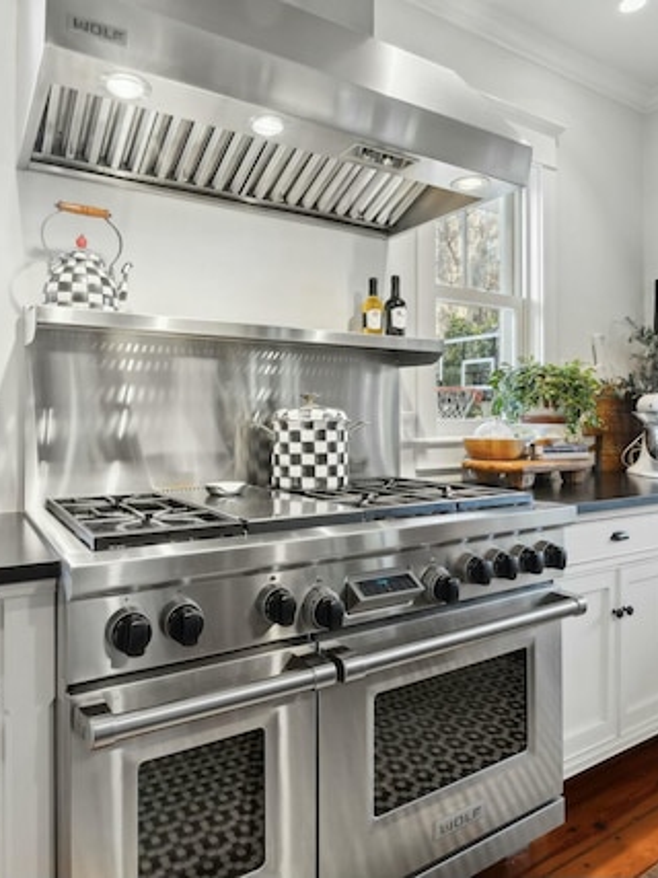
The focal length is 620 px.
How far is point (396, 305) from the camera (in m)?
2.25
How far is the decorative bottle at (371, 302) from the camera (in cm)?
220.7
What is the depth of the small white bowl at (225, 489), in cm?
179.4
